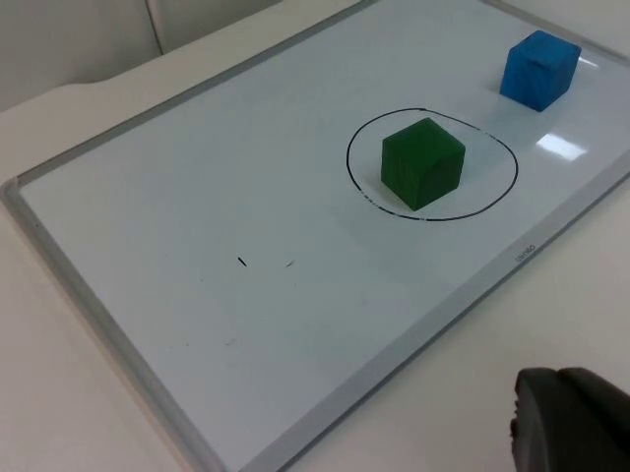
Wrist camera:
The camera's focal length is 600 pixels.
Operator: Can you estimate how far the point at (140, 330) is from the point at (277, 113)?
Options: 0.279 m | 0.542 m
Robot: 0.279 m
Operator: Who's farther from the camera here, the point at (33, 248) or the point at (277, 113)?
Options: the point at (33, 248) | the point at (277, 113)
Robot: the point at (277, 113)
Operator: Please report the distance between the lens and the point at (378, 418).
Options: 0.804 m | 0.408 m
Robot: 0.408 m
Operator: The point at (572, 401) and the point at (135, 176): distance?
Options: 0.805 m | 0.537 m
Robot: 0.537 m
